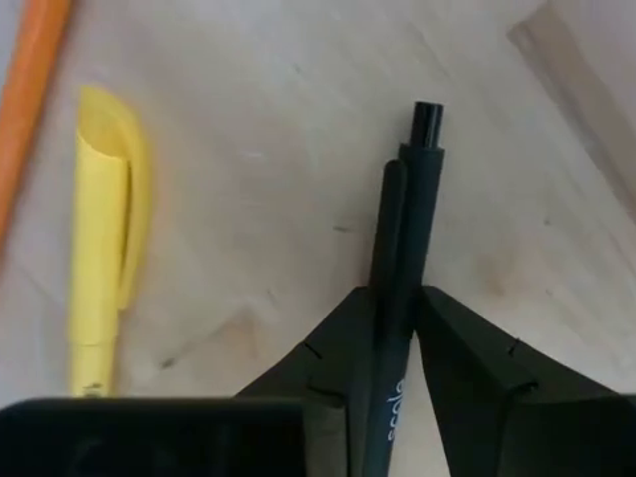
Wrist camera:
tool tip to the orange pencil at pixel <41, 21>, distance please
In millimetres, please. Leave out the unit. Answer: 96
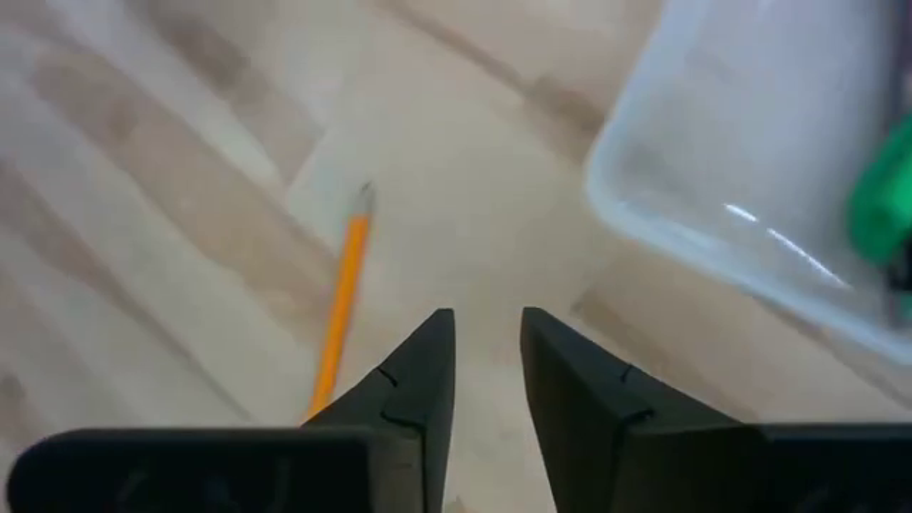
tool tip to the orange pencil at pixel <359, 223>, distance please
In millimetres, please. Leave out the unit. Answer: 104
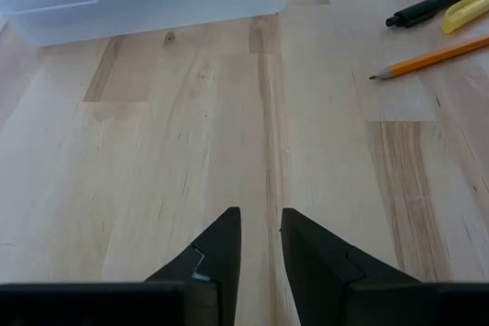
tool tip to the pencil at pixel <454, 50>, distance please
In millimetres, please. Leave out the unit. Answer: 198
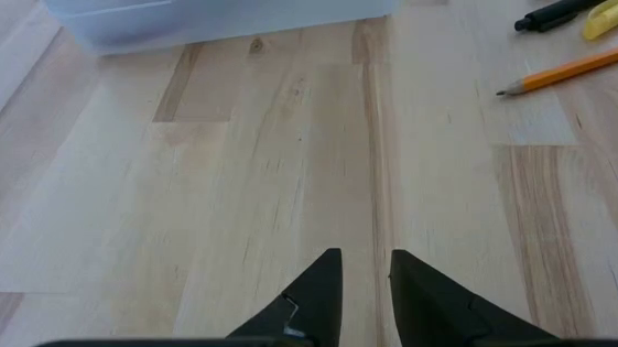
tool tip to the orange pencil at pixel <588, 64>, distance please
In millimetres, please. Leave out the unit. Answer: 189
